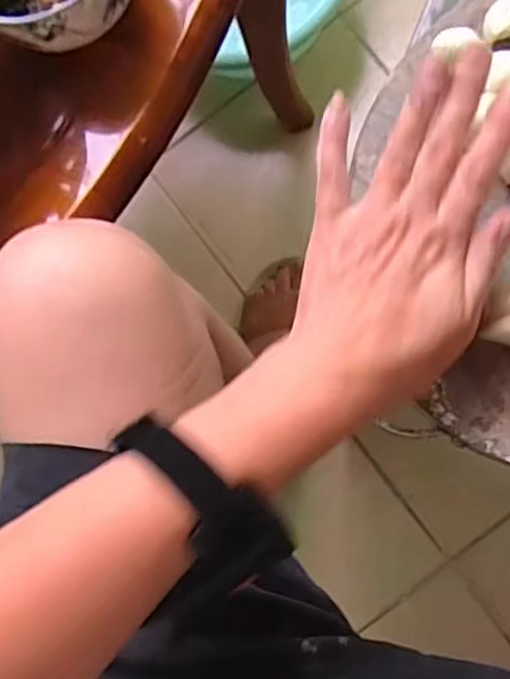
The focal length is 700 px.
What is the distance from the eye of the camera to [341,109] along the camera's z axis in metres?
0.351

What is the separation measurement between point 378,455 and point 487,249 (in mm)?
501

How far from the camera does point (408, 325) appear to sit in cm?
31.4

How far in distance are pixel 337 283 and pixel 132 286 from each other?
0.104 meters

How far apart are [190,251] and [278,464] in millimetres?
597

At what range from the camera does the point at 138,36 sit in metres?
0.495

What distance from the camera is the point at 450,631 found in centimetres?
72.5

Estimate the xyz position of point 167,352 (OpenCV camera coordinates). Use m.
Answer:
(-0.043, 0.009, 0.368)

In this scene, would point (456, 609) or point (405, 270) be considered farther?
point (456, 609)

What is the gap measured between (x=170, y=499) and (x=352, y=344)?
106 mm

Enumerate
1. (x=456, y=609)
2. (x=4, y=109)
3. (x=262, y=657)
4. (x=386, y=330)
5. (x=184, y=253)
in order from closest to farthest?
1. (x=386, y=330)
2. (x=262, y=657)
3. (x=4, y=109)
4. (x=456, y=609)
5. (x=184, y=253)

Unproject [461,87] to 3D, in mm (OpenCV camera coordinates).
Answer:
(96, -114, 331)

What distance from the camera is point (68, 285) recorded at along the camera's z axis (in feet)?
1.139

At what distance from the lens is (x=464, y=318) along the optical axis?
31.9cm

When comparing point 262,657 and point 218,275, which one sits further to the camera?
point 218,275

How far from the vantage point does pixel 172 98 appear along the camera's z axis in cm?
47.3

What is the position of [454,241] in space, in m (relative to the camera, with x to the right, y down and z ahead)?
(0.095, -0.045, 0.328)

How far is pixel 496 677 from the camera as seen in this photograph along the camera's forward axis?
38.2cm

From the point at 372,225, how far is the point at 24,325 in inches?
6.66

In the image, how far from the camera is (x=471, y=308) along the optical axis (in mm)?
320

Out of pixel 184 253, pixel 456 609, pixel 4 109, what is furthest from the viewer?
pixel 184 253

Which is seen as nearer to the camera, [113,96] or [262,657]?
[262,657]

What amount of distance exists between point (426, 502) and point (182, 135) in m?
0.546
